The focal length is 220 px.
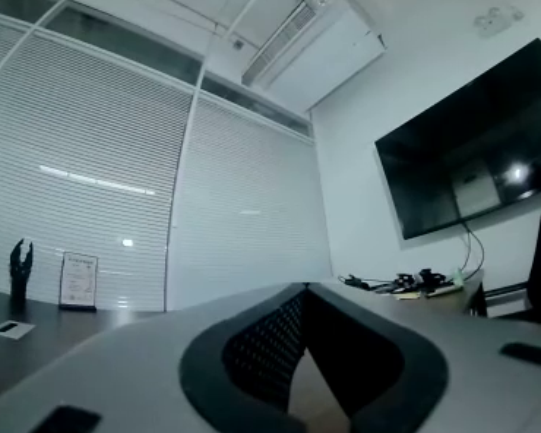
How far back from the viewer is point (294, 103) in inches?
82.35

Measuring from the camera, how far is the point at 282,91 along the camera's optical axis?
194.6 centimetres

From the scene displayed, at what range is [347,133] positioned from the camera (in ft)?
6.118

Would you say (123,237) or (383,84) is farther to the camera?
(383,84)

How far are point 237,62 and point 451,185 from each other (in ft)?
6.863

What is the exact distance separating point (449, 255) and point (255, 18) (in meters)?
2.718

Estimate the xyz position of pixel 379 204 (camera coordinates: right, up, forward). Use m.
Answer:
(0.820, 0.074, 1.547)

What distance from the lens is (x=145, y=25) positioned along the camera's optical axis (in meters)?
1.275

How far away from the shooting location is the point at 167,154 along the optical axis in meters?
1.311

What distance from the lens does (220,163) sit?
1.513m

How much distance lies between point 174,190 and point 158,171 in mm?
151

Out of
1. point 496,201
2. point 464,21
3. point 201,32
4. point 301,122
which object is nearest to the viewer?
point 496,201

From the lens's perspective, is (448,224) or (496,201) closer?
(496,201)

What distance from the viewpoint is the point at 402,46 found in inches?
53.30

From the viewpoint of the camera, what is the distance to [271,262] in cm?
156.6

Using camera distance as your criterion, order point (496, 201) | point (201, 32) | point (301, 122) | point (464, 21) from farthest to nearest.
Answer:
point (301, 122) → point (201, 32) → point (464, 21) → point (496, 201)

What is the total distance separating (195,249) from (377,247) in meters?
1.244

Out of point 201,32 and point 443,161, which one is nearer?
point 443,161

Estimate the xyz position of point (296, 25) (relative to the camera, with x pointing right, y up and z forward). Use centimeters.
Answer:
(15.6, 146.1, 130.0)

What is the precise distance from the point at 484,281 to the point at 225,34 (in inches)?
100.18

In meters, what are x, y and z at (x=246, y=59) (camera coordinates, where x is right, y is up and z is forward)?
(-0.295, 1.587, 1.908)

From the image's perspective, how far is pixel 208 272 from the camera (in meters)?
1.299

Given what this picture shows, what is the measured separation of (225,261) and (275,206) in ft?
1.875
